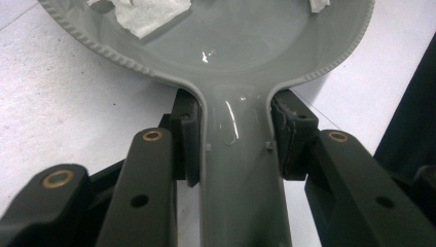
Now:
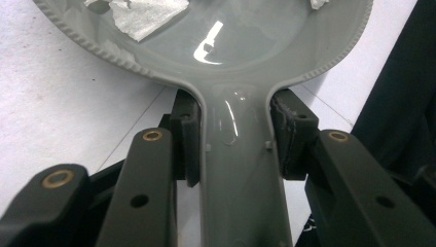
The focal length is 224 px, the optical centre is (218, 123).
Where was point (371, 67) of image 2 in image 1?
[390, 96]
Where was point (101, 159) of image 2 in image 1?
hidden
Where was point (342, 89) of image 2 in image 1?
[362, 118]
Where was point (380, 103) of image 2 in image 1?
[399, 133]
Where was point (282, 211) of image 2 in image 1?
on the gripper
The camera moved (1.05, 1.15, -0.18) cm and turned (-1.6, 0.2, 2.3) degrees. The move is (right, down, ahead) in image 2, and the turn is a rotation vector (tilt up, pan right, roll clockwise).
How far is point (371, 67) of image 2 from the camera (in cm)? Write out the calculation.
In image 1: (390, 96)
Lens distortion: small
Without the rotation = (390, 96) rotated by (1.6, -0.2, -2.3) degrees = (388, 83)
Disparity in x = 388 - 371 = 17 px
Pixels from centre = 388 - 218 = 170 px
Depth = (focal length × move right - pixels from centre × move ahead) / disparity = (224 × 1.05 - 170 × (-0.18)) / 17 = (235.2 - (-30.6)) / 17 = 265.8 / 17 = 15.6 cm
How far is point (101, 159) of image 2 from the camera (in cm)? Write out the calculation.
In image 1: hidden, so can't triangulate
Estimated depth ≈ 10.6 cm
